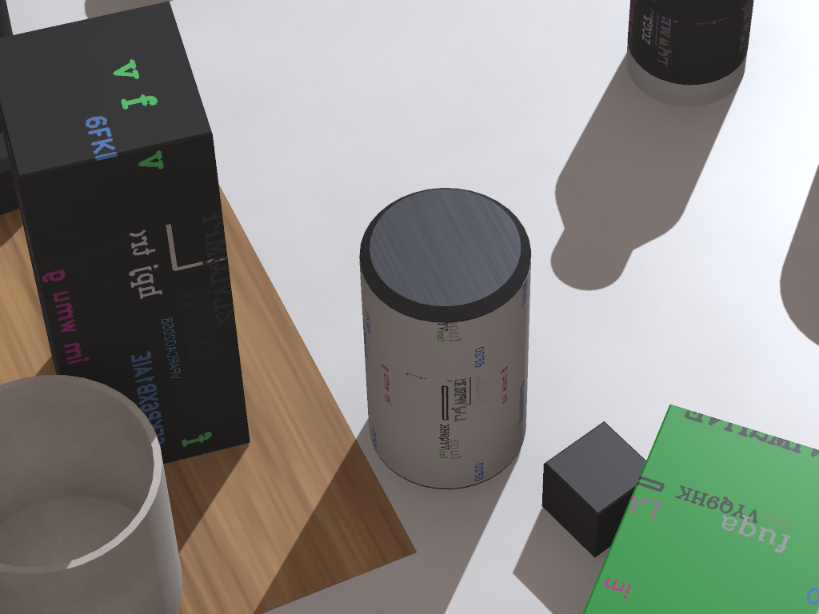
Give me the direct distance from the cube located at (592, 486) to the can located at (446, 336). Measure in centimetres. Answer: 9.7 cm
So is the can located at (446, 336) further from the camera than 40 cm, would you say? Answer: yes
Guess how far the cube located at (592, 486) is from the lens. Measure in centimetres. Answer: 100.4 cm
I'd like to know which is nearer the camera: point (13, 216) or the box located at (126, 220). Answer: the box located at (126, 220)
